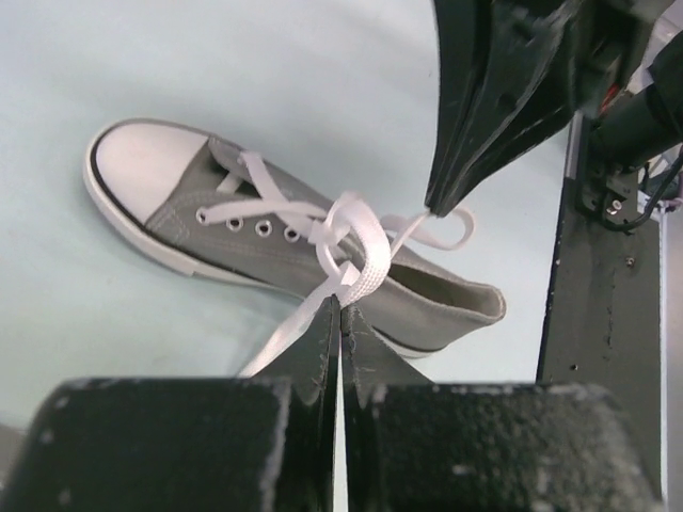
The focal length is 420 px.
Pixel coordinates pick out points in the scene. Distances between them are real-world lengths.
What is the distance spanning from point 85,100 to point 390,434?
0.32m

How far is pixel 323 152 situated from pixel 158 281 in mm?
155

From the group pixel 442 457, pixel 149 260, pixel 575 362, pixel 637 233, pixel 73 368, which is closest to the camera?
pixel 442 457

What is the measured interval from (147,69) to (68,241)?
0.14 meters

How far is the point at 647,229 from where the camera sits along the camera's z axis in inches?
16.57

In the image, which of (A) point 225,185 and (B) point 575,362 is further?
(B) point 575,362

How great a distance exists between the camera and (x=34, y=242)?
0.24 metres

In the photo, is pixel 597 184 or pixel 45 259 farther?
pixel 597 184

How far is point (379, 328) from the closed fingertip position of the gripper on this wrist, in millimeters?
114

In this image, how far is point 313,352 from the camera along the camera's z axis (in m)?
0.10

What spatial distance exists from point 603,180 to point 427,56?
0.21m

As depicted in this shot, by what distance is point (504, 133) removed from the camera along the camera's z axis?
190 mm

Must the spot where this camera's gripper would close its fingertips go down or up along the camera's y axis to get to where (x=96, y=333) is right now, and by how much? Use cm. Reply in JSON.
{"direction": "down", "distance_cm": 2.4}

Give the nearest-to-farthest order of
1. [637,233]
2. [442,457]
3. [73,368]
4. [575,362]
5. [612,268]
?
[442,457]
[73,368]
[575,362]
[612,268]
[637,233]

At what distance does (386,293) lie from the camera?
23.9 centimetres

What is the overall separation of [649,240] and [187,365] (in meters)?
0.44

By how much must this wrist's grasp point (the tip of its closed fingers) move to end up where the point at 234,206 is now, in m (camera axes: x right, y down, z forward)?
(-0.057, -0.046, 0.071)

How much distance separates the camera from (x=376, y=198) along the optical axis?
327 millimetres

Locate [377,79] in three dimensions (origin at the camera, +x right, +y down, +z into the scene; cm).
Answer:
(2.8, -16.0, 36.9)

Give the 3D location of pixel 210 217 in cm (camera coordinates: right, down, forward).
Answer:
(-7.2, -2.3, 22.3)

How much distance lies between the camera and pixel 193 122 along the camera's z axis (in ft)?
0.97

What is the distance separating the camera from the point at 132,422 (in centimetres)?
3.3

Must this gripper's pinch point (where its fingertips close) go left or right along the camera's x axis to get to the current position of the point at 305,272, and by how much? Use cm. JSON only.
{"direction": "left", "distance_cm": 2.1}

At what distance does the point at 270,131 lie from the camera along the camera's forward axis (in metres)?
0.31

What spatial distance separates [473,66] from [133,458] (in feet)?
0.56

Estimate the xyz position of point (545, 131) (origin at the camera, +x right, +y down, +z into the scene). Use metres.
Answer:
(0.098, -0.062, 0.202)

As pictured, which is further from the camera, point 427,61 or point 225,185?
point 427,61
